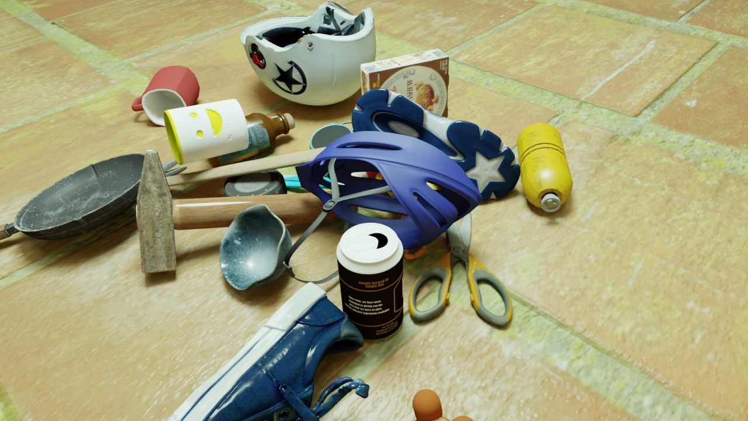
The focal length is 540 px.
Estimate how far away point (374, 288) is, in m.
0.57
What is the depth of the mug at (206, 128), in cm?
81.8
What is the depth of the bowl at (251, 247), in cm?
69.3
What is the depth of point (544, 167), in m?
0.77
